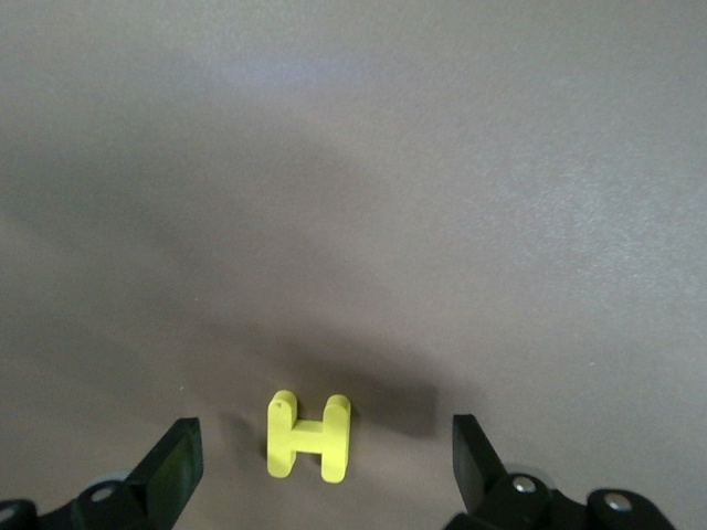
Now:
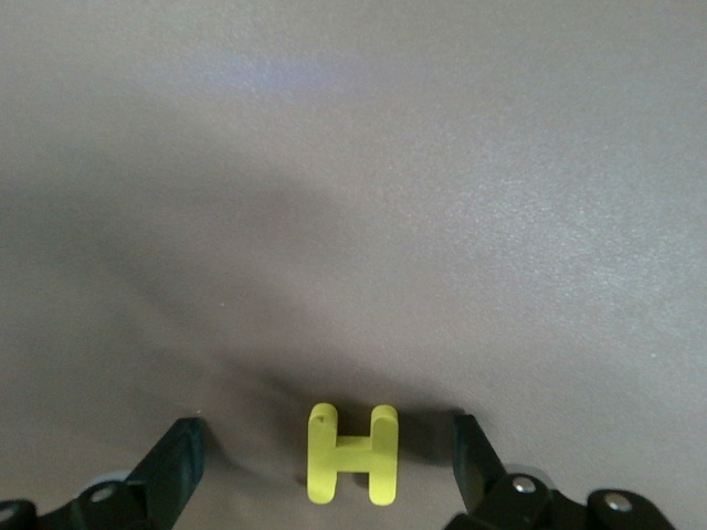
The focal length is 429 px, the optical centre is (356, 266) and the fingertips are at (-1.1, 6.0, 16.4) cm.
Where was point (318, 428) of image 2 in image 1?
[277, 412]
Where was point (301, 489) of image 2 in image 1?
[262, 462]
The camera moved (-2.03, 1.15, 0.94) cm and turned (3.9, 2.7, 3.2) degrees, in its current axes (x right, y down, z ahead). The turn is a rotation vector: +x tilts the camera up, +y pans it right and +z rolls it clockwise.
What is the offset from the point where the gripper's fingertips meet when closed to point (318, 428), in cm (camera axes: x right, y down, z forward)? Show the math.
Match in image 1: (277, 412)
Lens distortion: small
With the camera's turn undone = (277, 412) rotated by (-3.9, -2.7, -3.2) degrees = (263, 452)
Shift in x = 263 - 318 = -55 px
Pixels from centre = 263 - 356 = -93 px
Depth = (focal length × move right - pixels from centre × move ahead) / shift = (429 × (-2.03) - (-93) × 0.94) / (-55) = (-870.87 - (-87.42)) / (-55) = -783.45 / (-55) = 14.2 cm
Right of the camera = (x - centre x) × depth / focal length = (318 - 356) × 14.2 / 429 = -1.3 cm
Down from the camera = (y - centre y) × depth / focal length = (428 - 266) × 14.2 / 429 = 5.4 cm
From the fingertips = (right, down, depth) - fingertips = (-1.3, 5.4, 14.2) - (-1.1, 6.0, 16.4) = (-0.2, -0.6, -2.2) cm
If I closed now, would that point be between the fingertips? yes
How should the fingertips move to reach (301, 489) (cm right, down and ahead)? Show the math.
Match in image 1: (262, 462)
Lens distortion: small
With the camera's turn undone = (262, 462) rotated by (-3.9, -2.7, -3.2) degrees = (249, 507)
Shift in x = 249 - 301 = -52 px
Pixels from centre = 249 - 356 = -107 px
Depth = (focal length × move right - pixels from centre × move ahead) / shift = (429 × (-2.03) - (-107) × 0.94) / (-52) = (-870.87 - (-100.58)) / (-52) = -770.29 / (-52) = 14.8 cm
Right of the camera = (x - centre x) × depth / focal length = (301 - 356) × 14.8 / 429 = -1.9 cm
Down from the camera = (y - centre y) × depth / focal length = (489 - 266) × 14.8 / 429 = 7.7 cm
From the fingertips = (right, down, depth) - fingertips = (-1.9, 7.7, 14.8) - (-1.1, 6.0, 16.4) = (-0.8, 1.7, -1.6) cm
If I closed now, would that point be between the fingertips? maybe
